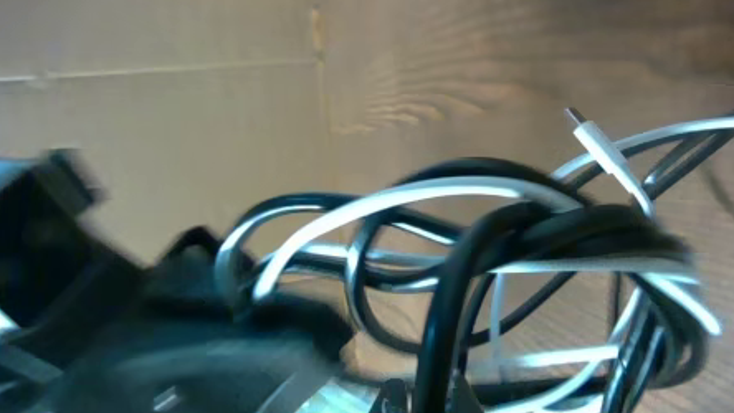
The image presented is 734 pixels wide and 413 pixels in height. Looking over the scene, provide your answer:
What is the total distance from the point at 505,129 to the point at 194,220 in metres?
0.668

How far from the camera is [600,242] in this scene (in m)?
0.114

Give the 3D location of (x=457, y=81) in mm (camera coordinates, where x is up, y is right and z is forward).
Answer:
(101, 74, 435)

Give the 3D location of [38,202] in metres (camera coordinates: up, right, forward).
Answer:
(0.001, -0.104, 0.180)

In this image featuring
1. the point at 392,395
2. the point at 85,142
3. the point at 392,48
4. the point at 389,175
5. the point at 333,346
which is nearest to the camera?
the point at 392,395

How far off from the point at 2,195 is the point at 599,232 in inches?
6.67

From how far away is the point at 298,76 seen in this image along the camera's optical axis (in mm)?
935

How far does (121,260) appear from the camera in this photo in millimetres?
210

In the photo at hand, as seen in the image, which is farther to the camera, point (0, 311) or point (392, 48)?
point (392, 48)

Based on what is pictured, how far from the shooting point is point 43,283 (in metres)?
0.179

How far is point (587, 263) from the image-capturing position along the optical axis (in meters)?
0.116

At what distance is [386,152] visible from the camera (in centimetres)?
65.3

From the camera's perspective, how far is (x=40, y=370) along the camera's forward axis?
19.1 cm

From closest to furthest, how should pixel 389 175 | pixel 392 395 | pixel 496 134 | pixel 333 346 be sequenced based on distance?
pixel 392 395
pixel 333 346
pixel 496 134
pixel 389 175

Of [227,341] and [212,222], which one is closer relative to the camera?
[227,341]

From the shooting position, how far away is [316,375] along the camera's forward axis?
0.520 feet

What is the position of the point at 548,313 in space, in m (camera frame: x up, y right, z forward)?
(-0.071, 0.121, 0.344)

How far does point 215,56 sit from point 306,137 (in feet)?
0.630

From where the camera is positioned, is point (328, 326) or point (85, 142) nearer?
point (328, 326)

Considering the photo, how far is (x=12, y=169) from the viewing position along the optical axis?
174 millimetres

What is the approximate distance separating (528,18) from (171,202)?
722 millimetres

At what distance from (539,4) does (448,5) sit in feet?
0.434

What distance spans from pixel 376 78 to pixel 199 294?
0.505 meters
